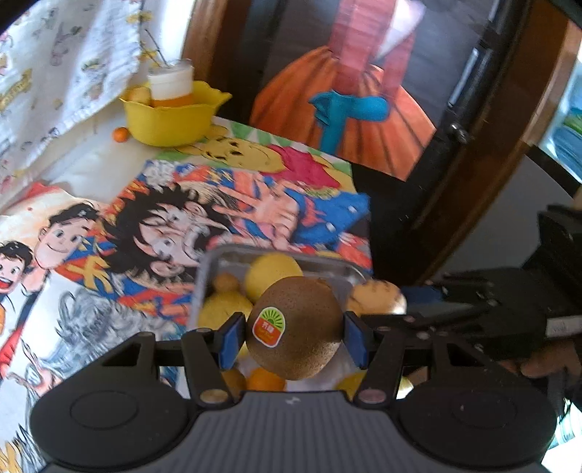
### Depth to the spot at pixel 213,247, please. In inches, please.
~12.0 inches

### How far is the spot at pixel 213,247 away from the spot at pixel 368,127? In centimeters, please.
~73.0 centimeters

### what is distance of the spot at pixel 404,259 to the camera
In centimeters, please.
~107.7 centimeters

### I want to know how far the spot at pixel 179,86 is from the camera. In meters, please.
~0.377 meters

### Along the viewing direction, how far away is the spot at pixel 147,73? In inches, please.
~15.1 inches

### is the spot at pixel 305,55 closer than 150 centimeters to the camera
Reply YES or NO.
YES

